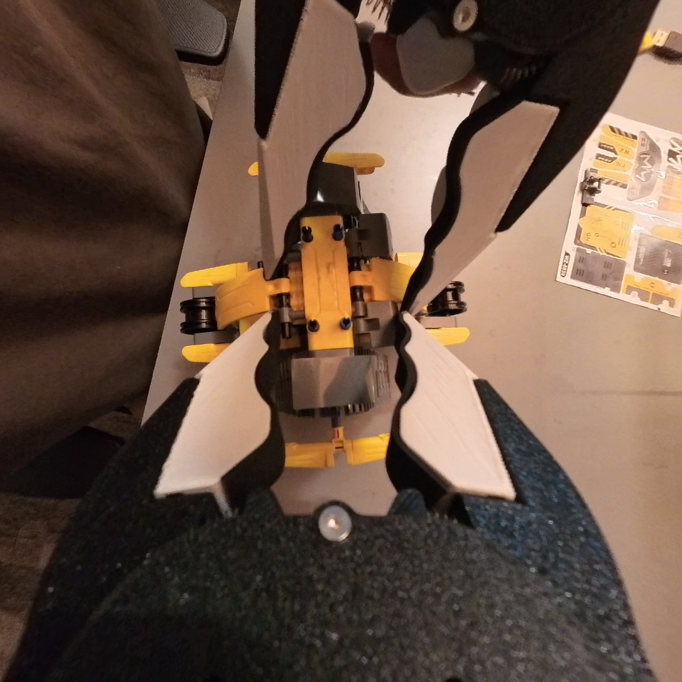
Query: The plain grey table at pixel [498, 369] and the point at [359, 36]: distance?
Result: Roughly 265 millimetres.
Query: How far back from the lens is the plain grey table at pixel [498, 369]?
Result: Roughly 272 millimetres.
Query: please estimate depth for the point at [670, 249]
Result: Roughly 289 millimetres.
Query: What is the true 3D distance from the point at [192, 444] to the point at [410, 624]?
Result: Roughly 57 millimetres.
Query: What distance is the point at [380, 97] from the camera at?
Result: Roughly 293 millimetres.
Query: How far from the camera would you say the point at [77, 283] is?
Result: Roughly 198 millimetres.
